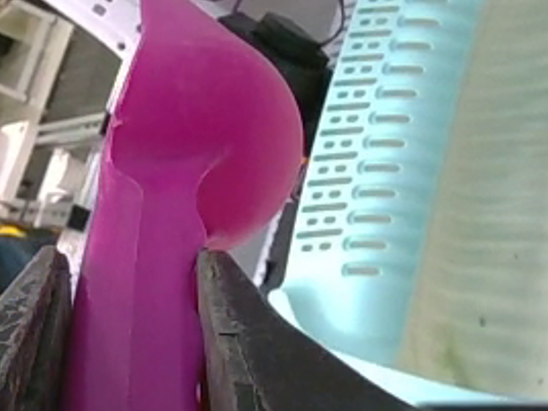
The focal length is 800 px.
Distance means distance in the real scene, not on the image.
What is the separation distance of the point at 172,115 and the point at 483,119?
1.167ft

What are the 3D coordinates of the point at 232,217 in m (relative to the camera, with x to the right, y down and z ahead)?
(-0.010, 0.003, 0.179)

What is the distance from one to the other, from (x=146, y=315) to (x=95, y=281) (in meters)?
0.012

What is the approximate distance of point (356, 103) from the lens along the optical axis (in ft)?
1.404

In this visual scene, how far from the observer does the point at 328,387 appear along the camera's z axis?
0.283ft

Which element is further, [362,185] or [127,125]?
[362,185]

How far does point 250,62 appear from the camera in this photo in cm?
18.9

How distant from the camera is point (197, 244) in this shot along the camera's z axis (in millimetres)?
145

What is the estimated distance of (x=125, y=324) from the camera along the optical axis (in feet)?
0.403

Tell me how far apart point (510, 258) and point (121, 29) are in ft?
0.849

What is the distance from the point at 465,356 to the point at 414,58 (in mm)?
162

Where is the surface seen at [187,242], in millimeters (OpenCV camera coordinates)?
(-16, 7, 145)

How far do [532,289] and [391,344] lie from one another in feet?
0.312

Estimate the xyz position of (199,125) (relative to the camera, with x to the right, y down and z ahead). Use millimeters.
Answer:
(-17, -18, 178)

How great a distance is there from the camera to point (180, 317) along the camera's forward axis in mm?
126

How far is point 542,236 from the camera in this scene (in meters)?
0.437

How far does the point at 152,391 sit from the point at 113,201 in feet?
0.162

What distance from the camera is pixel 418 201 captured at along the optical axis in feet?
1.299

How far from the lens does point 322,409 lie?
3.10 inches

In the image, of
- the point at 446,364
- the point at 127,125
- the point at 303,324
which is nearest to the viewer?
the point at 127,125

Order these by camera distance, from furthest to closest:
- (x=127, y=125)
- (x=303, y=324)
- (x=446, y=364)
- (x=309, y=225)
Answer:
(x=446, y=364) > (x=309, y=225) > (x=303, y=324) > (x=127, y=125)
